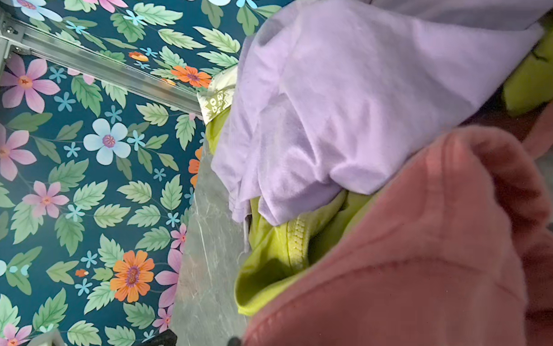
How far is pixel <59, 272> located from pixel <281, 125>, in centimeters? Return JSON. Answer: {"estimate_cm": 57.4}
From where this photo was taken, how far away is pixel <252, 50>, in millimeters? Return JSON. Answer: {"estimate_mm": 298}
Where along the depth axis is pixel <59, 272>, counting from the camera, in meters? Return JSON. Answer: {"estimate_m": 0.550}
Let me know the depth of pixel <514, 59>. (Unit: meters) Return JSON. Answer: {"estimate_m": 0.186}
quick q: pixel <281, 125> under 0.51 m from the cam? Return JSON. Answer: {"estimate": true}
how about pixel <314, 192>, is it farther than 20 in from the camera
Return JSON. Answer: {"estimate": false}
